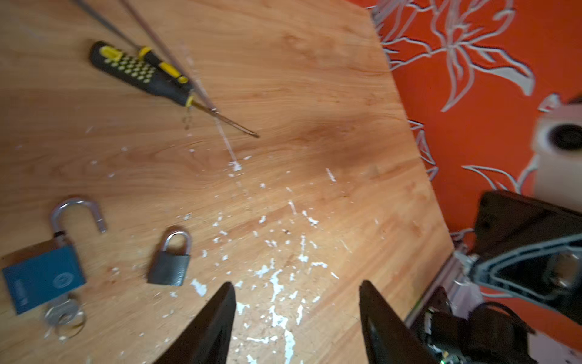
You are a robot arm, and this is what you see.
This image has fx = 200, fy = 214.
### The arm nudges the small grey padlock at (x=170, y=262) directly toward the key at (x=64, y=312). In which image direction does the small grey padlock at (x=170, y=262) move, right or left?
left

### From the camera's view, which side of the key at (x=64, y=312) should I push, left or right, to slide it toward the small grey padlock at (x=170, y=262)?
left

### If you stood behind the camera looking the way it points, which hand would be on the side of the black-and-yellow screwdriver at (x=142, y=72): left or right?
left

